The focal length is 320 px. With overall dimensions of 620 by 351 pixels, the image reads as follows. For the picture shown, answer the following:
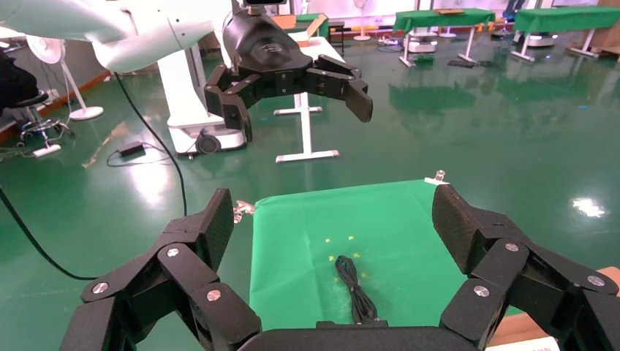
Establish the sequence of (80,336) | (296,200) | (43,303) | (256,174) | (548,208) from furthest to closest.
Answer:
(256,174) → (548,208) → (43,303) → (296,200) → (80,336)

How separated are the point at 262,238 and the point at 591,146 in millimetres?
2344

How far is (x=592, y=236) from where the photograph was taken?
1395mm

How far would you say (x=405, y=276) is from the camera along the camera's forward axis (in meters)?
0.700

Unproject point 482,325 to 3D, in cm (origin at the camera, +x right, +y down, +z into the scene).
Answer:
(3.8, 3.3, 7.1)

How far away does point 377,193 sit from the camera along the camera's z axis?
958 mm

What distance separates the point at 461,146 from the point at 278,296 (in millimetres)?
1858

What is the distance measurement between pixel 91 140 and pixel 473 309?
3013 millimetres

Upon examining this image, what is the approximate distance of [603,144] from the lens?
2084mm

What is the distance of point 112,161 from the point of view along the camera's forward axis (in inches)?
86.51

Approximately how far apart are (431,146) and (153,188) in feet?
5.857

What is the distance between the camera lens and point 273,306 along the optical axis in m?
0.646

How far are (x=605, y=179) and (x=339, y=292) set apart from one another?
1.916m

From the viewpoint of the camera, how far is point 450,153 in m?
2.049

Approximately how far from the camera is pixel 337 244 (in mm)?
786

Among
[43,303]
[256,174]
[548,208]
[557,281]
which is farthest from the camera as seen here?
[256,174]

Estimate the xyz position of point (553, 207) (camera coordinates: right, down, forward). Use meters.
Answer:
(1.197, 0.140, 1.565)

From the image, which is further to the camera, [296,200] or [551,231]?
[551,231]

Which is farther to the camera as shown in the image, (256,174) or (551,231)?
(256,174)

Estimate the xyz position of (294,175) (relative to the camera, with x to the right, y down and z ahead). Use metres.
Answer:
(-0.107, -0.019, 1.921)

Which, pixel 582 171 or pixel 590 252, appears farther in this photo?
pixel 582 171

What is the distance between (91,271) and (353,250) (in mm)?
1249

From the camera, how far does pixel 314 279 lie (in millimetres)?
700
